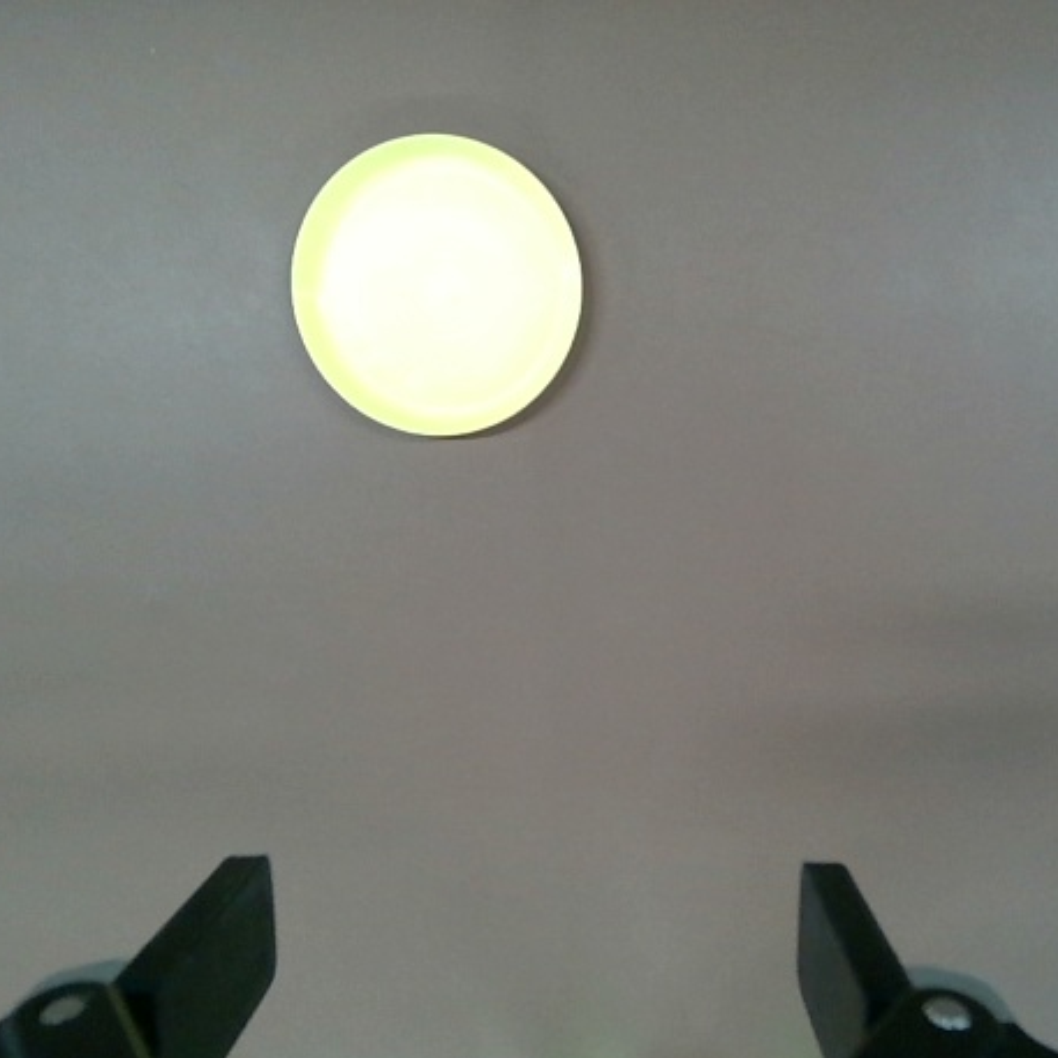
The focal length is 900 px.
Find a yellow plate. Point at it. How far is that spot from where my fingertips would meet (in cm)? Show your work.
Where the fingertips would meet: pixel (546, 885), depth ≈ 16.4 cm
Yellow plate: pixel (438, 288), depth ≈ 57.9 cm
Forward = object depth − fingertip depth = 57.9 − 16.4 = 41.5 cm
Right of the fingertips ≈ -9.7 cm
Down from the fingertips ≈ -23.5 cm
Total distance = √(forward² + right² + down²) = √(41.5² + (-9.7)² + (-23.5)²) = 48.7 cm
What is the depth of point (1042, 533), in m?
0.600
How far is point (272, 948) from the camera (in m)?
0.155
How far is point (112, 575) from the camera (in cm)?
62.3
